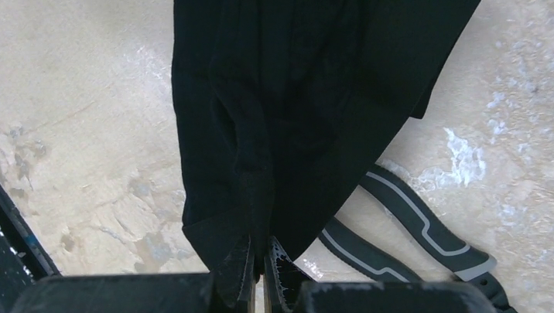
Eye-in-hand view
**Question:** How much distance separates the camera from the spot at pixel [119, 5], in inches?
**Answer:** Depth: 8.5 in.

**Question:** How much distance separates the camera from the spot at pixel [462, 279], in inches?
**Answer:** Depth: 7.3 in.

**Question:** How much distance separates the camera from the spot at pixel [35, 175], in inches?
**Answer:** Depth: 9.8 in.

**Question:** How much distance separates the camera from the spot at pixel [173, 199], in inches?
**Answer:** Depth: 8.9 in.

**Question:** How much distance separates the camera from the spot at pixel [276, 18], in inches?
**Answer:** Depth: 7.0 in.

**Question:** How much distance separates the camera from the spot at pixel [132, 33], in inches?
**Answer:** Depth: 8.5 in.

